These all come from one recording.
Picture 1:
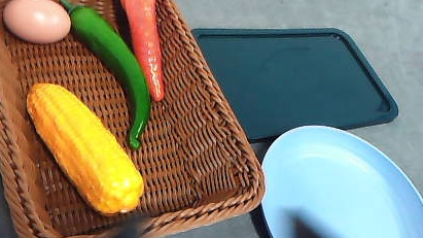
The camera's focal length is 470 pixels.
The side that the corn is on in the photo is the left.
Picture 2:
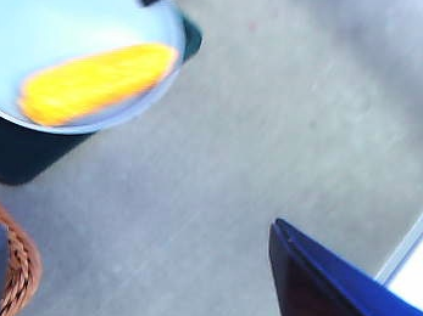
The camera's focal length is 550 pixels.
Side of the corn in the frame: left.
